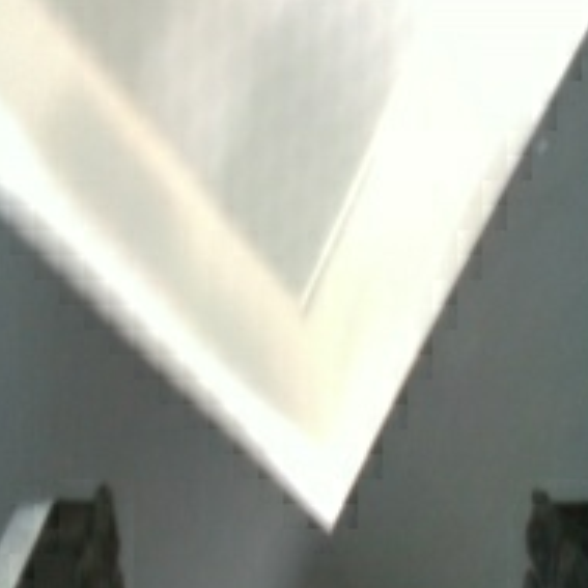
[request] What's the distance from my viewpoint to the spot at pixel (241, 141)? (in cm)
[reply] approx. 11.9cm
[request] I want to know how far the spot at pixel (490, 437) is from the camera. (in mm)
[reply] approx. 153mm
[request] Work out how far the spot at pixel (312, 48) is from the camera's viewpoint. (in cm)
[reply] approx. 11.6cm
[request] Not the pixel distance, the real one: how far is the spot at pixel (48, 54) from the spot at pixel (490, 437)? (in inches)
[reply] approx. 5.3in
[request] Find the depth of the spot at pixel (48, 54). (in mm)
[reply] approx. 108mm
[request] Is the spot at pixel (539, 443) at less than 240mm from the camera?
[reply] yes
